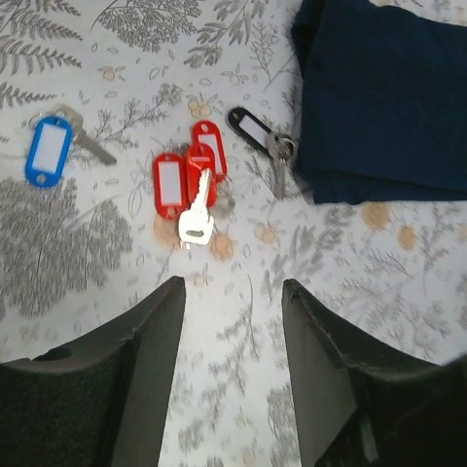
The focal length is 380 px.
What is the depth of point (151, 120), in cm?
27.3
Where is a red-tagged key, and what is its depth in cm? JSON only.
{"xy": [169, 180], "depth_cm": 26.9}
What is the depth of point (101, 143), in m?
0.260
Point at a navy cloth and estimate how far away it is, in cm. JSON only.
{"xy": [405, 91], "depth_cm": 31.7}
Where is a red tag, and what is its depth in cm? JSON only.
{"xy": [206, 133], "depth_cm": 28.2}
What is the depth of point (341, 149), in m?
0.293
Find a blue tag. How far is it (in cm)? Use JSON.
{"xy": [48, 153], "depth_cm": 24.6}
